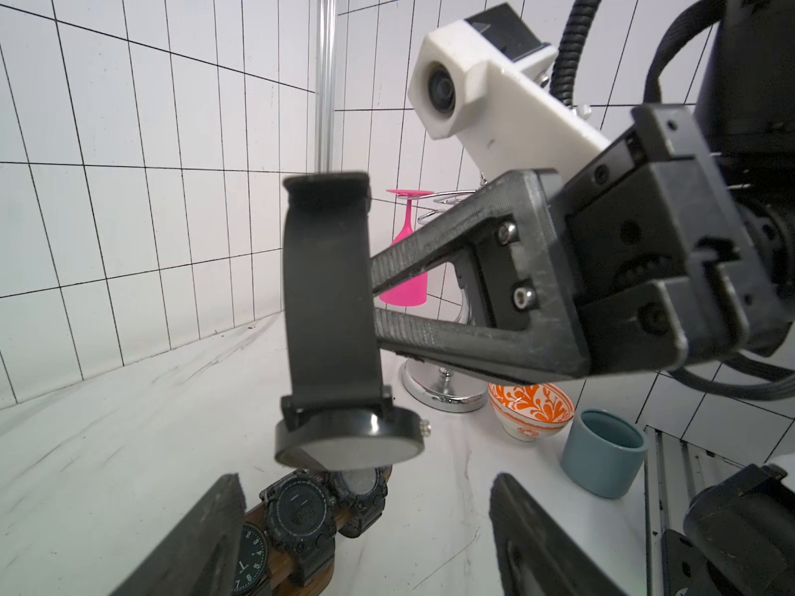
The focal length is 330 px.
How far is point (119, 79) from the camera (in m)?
0.483
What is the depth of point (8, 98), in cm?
41.1
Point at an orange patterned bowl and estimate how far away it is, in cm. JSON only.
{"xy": [529, 409], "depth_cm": 44.9}
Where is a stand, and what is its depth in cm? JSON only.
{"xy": [261, 513], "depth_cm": 24.5}
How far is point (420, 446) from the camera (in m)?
0.091
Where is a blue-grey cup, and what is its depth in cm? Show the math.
Pixel: (603, 452)
Edge pixels: (584, 489), (619, 418)
Span in the image = √((619 − 584)² + (489 − 418)²) = 79 px
True span ≈ 9.4 cm
Distance from the camera = focal length × true span / span in the image = 330 × 9.4 / 79 = 39.3 cm
